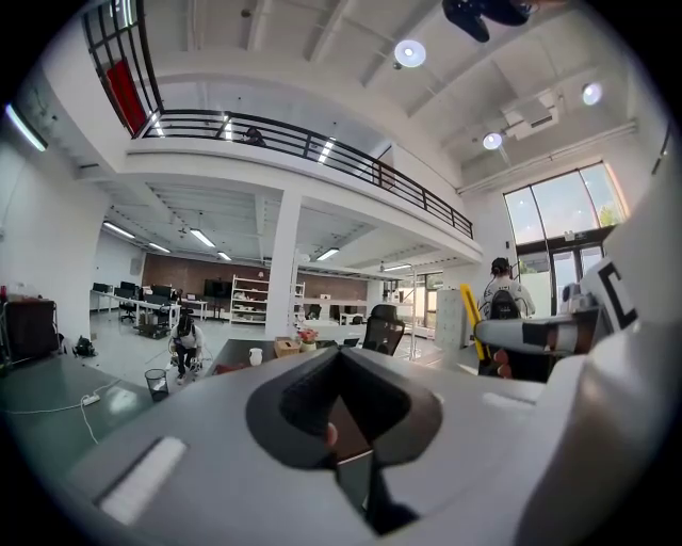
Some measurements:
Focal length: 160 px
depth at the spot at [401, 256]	4.04 m
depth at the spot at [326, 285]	5.35 m
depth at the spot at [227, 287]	4.49 m
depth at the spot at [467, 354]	2.57 m
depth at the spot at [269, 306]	1.33 m
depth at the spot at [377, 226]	2.14 m
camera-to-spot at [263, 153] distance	1.29 m
